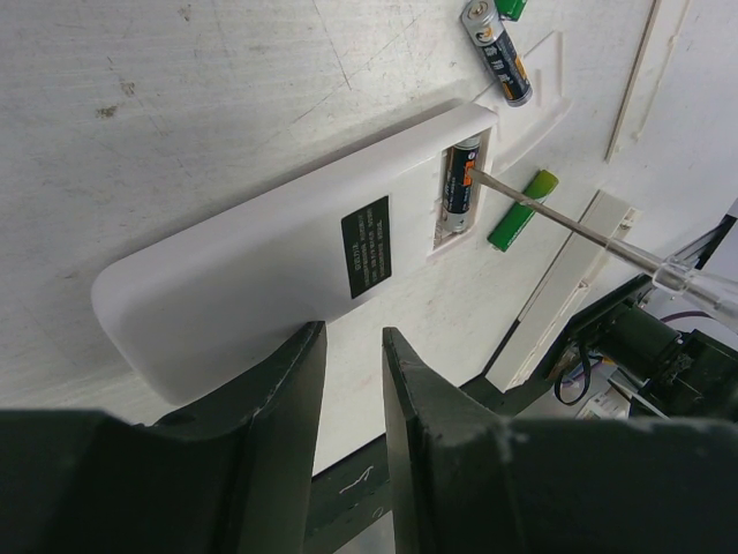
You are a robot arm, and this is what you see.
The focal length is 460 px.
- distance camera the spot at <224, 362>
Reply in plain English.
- Estimated at 12.8cm.
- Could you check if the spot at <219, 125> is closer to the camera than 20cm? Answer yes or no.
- yes
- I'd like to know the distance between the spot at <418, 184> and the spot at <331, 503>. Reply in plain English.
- I'd say 23.9cm.
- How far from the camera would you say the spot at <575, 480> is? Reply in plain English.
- It's about 3.1cm away.
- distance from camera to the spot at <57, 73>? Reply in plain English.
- Roughly 8.4cm from the viewpoint.
